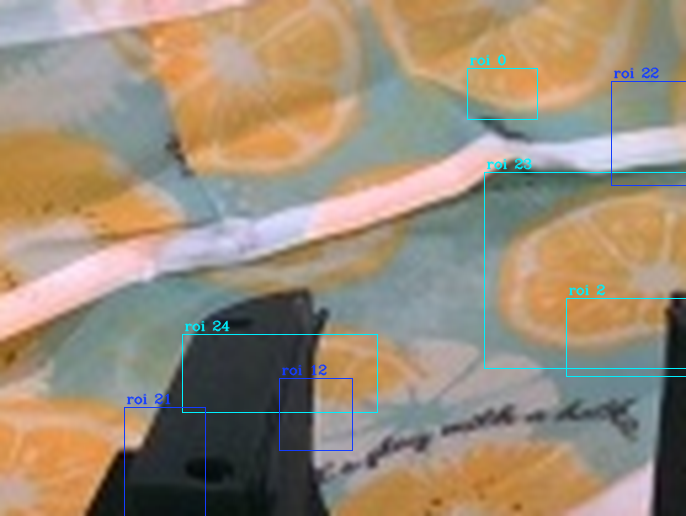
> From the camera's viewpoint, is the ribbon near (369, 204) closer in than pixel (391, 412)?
No.
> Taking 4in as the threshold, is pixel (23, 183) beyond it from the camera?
Yes.
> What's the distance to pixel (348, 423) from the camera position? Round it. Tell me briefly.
Somewhere near 7in.
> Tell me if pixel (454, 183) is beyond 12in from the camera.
No.
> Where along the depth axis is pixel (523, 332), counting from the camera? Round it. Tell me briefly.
Depth: 7in.
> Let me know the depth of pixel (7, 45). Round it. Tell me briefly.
8in.
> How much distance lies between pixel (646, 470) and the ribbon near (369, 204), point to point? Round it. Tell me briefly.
roughly 3in
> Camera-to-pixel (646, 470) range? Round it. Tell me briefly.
5in.
